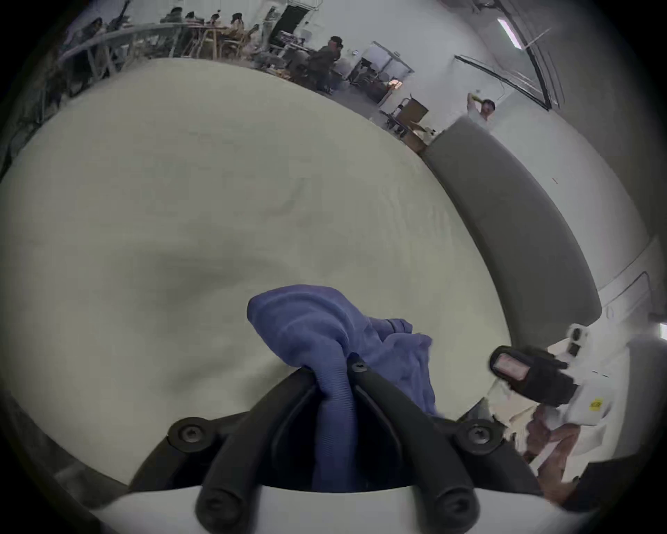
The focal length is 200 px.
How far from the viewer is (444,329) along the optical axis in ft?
1.25

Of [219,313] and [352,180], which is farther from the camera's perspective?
[352,180]

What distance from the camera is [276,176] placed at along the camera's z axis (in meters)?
0.33

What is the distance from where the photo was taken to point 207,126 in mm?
301

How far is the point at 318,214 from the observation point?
1.106 feet

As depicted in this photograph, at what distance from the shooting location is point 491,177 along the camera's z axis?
0.81 m

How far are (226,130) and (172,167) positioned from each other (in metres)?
0.17

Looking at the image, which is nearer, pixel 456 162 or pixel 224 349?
pixel 224 349

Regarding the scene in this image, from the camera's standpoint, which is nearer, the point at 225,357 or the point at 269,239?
the point at 225,357

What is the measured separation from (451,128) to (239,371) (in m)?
1.69

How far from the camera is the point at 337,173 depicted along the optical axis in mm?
450

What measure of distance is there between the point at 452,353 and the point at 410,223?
14.08 inches

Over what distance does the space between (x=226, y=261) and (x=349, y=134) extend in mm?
724

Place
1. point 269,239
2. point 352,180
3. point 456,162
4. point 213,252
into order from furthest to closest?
point 456,162
point 352,180
point 269,239
point 213,252

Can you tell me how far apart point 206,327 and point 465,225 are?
1.23 m

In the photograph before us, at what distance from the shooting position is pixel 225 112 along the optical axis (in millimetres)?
358

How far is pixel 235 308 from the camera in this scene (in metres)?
0.20

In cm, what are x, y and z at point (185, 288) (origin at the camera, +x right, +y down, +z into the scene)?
(-16.0, 2.2, 17.4)

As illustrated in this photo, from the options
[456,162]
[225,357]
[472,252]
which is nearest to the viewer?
[225,357]

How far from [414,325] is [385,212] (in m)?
0.28

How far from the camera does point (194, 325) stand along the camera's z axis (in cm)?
16.4

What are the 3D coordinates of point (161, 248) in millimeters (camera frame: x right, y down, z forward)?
(-202, -23, 174)

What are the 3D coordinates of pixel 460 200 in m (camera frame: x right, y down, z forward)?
(0.764, -0.407, 0.992)
